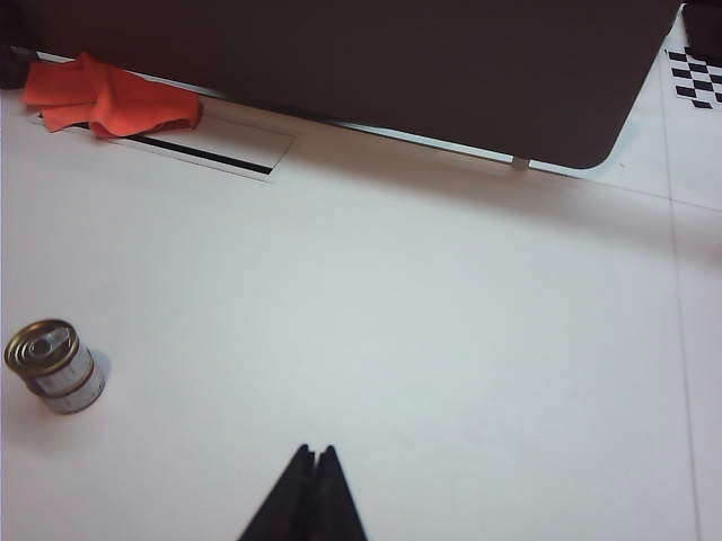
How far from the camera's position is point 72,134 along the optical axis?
73.5 cm

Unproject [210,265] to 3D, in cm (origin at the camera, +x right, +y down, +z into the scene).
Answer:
(-17.8, -0.4, 58.3)

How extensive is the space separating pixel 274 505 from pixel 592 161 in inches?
26.71

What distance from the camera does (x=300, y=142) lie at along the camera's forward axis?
74.2 cm

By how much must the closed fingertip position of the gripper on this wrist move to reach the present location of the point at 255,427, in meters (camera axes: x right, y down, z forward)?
(-0.091, 0.105, 0.363)

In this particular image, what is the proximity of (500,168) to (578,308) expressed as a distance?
9.69 inches

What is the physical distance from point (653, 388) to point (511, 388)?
5.48 inches

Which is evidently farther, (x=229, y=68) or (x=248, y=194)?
(x=229, y=68)

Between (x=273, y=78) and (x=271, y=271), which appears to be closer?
(x=271, y=271)

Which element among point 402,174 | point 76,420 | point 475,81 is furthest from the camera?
point 402,174

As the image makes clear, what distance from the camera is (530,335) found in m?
0.535

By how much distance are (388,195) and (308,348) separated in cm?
25.4

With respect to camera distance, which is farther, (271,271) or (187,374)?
(271,271)

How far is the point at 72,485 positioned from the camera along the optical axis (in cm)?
42.1

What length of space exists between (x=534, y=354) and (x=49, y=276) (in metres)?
0.525

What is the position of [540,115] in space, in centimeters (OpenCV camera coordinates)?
(21.4, -18.9, 63.4)

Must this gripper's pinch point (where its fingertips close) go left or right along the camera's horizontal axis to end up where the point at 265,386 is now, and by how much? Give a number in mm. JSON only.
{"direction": "left", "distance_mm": 87}

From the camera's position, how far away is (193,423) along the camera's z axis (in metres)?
0.460

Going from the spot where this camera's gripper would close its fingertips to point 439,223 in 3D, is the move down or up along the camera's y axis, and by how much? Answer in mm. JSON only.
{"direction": "up", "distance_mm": 94}

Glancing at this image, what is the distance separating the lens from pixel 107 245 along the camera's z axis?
0.598 m

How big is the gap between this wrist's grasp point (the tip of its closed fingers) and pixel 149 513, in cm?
38.7

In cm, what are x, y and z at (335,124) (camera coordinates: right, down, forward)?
(-4.8, -21.8, 77.5)

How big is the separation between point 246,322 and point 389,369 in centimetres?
15.6

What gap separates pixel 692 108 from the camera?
0.839 metres

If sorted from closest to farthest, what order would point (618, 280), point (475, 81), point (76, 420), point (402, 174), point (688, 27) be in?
point (76, 420), point (618, 280), point (475, 81), point (402, 174), point (688, 27)

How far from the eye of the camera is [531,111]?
0.634 m

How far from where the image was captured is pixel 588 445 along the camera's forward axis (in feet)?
1.505
